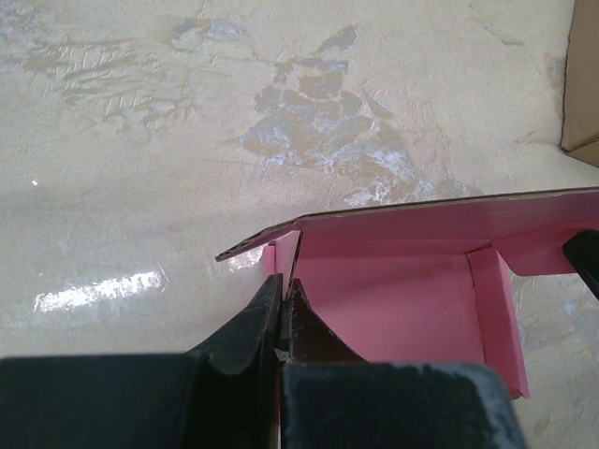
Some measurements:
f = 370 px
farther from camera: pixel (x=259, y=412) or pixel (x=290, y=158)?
pixel (x=290, y=158)
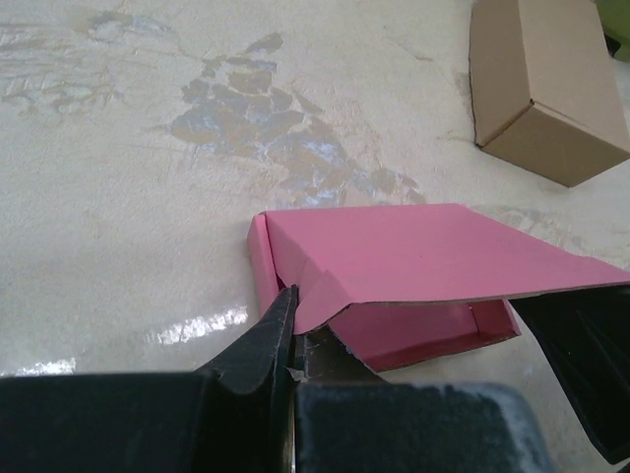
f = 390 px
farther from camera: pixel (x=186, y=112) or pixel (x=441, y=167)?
pixel (x=441, y=167)
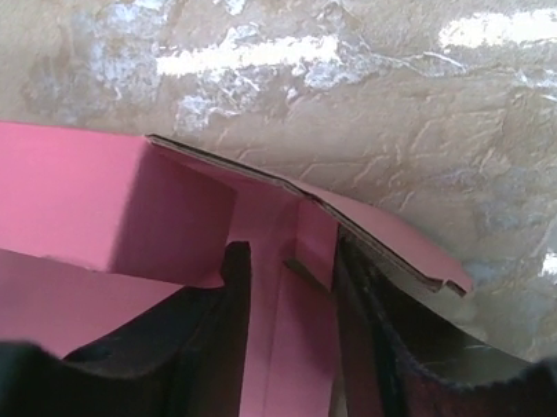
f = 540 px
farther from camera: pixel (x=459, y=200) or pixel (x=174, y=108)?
pixel (x=174, y=108)
